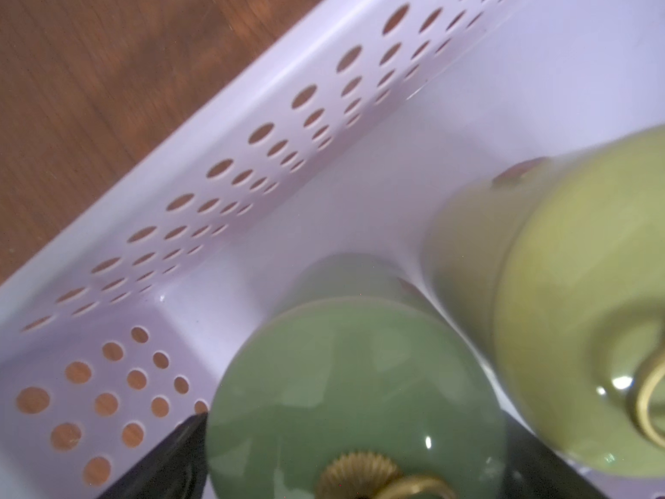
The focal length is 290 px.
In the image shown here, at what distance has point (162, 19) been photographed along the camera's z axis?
0.473 ft

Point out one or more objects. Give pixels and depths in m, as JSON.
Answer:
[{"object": "basket", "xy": [211, 171], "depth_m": 0.086}, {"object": "green canister", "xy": [346, 376], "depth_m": 0.066}, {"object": "yellow canister", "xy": [613, 260], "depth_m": 0.058}]

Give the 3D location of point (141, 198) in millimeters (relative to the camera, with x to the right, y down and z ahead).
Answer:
(-48, -12, 77)

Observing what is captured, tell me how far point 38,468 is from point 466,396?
12.9 centimetres

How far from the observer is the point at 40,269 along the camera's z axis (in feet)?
0.268

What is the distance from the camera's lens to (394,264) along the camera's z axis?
0.151 m

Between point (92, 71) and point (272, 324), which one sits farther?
point (92, 71)

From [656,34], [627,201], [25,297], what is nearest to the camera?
[627,201]

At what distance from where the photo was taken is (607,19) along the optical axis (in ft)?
0.418

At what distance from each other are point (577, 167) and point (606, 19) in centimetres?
12.6

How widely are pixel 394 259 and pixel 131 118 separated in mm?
148

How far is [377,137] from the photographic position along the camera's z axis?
14.3cm

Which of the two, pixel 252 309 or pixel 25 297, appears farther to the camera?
pixel 252 309

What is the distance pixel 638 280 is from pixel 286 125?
0.307 feet

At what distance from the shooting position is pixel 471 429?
2.59 inches

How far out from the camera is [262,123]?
79mm

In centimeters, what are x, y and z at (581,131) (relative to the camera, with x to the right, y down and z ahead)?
(12.2, -5.4, 13.5)

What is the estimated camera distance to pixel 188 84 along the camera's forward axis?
0.147 meters
